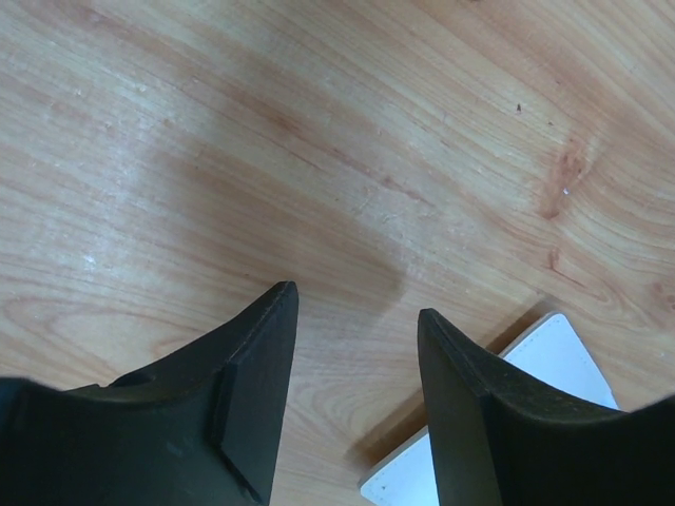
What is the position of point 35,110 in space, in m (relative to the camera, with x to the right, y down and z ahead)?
(-0.079, -0.037, 0.121)

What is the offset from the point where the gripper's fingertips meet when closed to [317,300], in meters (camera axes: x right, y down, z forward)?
(-0.012, -0.004, 0.007)

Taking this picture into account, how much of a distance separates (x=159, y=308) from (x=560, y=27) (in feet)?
0.516

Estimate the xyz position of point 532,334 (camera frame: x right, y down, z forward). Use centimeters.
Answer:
(7.7, 3.3, 17.7)

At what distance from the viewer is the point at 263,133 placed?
13.5 cm

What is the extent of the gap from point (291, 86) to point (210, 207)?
43 millimetres

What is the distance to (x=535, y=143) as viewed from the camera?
0.156 meters

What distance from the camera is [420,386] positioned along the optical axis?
0.586 ft

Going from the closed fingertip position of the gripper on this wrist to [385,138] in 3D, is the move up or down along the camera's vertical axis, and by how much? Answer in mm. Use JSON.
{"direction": "up", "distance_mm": 56}

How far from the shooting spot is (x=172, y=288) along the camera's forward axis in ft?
0.472

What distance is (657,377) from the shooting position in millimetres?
210

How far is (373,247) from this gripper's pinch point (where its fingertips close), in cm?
2.4

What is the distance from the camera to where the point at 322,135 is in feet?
0.456

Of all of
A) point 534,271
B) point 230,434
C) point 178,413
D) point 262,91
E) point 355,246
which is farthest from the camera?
point 534,271

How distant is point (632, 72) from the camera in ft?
0.510

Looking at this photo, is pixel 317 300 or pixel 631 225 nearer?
pixel 317 300

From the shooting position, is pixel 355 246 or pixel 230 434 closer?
pixel 230 434

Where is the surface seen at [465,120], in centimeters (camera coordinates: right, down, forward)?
(4.2, -4.3, 14.8)

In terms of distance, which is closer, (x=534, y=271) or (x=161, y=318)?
(x=161, y=318)

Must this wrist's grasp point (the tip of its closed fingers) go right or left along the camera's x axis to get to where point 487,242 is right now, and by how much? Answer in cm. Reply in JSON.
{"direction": "right", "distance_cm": 5.0}

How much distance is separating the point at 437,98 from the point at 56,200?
0.380 feet

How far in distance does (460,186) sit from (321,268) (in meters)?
0.055

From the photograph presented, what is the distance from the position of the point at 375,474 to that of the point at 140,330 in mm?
109

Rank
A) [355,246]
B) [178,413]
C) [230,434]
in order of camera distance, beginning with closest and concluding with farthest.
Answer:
1. [178,413]
2. [230,434]
3. [355,246]

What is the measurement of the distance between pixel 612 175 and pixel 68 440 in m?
0.185

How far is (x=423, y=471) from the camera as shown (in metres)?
0.190

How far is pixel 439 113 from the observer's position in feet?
0.476
